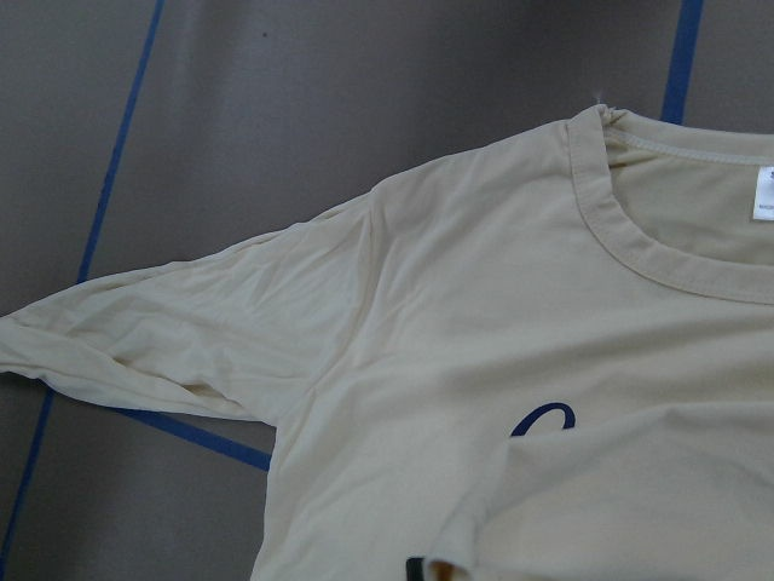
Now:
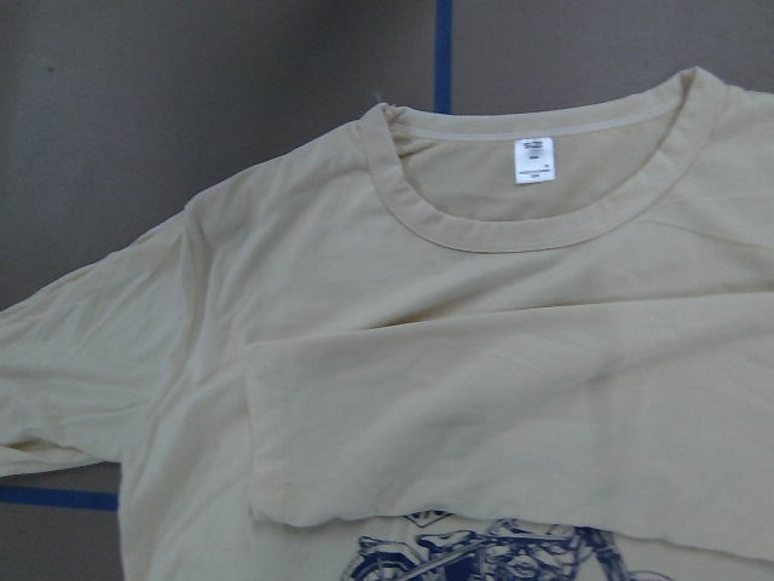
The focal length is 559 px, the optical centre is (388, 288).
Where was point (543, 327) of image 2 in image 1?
[756, 396]
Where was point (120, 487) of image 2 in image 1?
[272, 451]
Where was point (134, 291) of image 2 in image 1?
[311, 265]
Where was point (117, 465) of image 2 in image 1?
[273, 429]
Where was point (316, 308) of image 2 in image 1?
[487, 317]
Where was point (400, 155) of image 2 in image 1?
[611, 165]
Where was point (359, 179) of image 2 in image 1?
[559, 186]
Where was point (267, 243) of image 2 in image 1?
[447, 240]
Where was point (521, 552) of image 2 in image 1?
out of view
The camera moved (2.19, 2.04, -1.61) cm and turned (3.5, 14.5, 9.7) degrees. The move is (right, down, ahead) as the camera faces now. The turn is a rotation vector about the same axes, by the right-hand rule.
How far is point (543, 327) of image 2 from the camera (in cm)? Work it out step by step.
Same point in image 1: (756, 396)
Lens distortion: small
Corrected for the turn = (756, 396) rotated by (-3.5, -14.5, -9.7) degrees = (595, 371)
Disparity in x = 595 − 543 = 52 px
Pixels from centre = 595 − 388 = 207 px
Depth = (focal length × move right − pixels from centre × move ahead) ÷ disparity = (559 × 2.19 − 207 × (-1.61)) ÷ 52 = (1224.21 − (-333.27)) ÷ 52 = 1557.48 ÷ 52 = 30.0 cm
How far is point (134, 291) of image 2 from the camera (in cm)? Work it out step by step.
Same point in image 1: (311, 265)
Lens distortion: small
Corrected for the turn = (311, 265) rotated by (-3.5, -14.5, -9.7) degrees = (159, 326)
Disparity in y = 326 − 291 = 35 px
Pixels from centre = 326 − 288 = 38 px
Depth = (focal length × move down − pixels from centre × move ahead) ÷ disparity = (559 × 2.04 − 38 × (-1.61)) ÷ 35 = (1140.36 − (-61.18)) ÷ 35 = 1201.54 ÷ 35 = 34.3 cm
